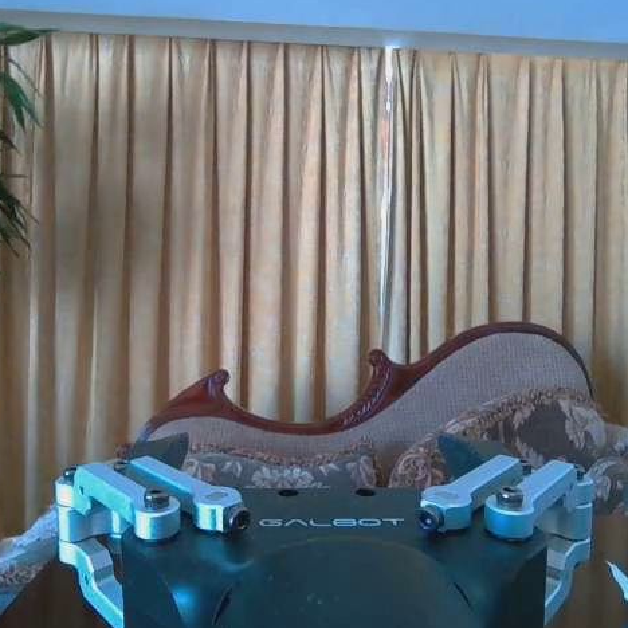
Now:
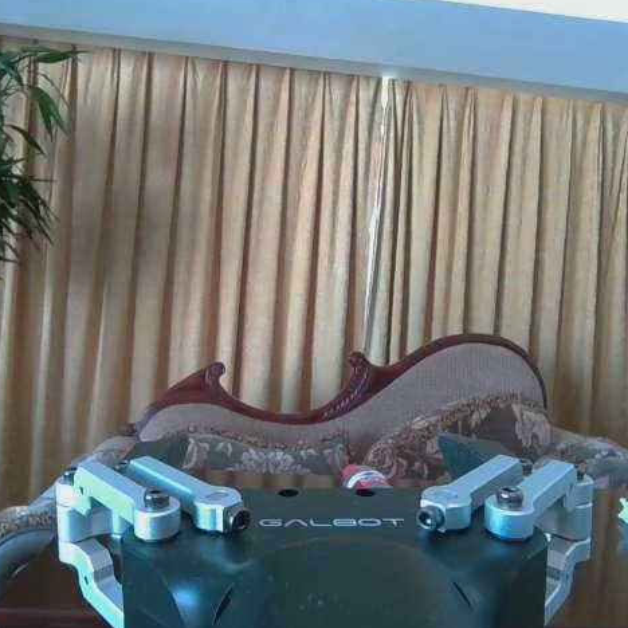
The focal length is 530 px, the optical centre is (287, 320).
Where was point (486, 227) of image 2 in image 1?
[508, 205]
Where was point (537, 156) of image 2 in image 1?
[560, 124]
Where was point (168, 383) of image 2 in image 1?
[169, 395]
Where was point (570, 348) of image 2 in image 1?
[608, 332]
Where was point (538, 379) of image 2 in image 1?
[583, 369]
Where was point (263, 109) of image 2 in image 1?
[257, 90]
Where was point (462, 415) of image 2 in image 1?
[503, 415]
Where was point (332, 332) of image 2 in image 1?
[345, 329]
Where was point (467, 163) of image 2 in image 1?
[483, 136]
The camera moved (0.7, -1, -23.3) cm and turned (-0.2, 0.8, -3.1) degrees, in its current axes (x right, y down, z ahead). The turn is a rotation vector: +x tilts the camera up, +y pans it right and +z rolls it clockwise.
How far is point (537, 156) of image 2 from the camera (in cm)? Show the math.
Same point in image 1: (560, 124)
Lens distortion: small
Corrected for the turn = (560, 124) rotated by (0.2, -0.8, 3.1) degrees = (561, 138)
Shift in x = 561 - 537 = 24 px
Pixels from centre = 561 - 287 = 274 px
Depth = (focal length · move right - pixels from centre · move ahead) / shift = (530 · 0.7 - 274 · (-23.3)) / 24 = (371 - (-6384.2)) / 24 = 6755.2 / 24 = 281.5 cm
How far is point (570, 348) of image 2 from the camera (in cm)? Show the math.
Same point in image 1: (608, 332)
Lens distortion: small
Corrected for the turn = (608, 332) rotated by (0.2, -0.8, 3.1) degrees = (597, 347)
Shift in x = 597 - 570 = 27 px
Pixels from centre = 597 - 287 = 310 px
Depth = (focal length · move right - pixels from centre · move ahead) / shift = (530 · 0.7 - 310 · (-23.3)) / 27 = (371 - (-7223)) / 27 = 7594 / 27 = 281.3 cm
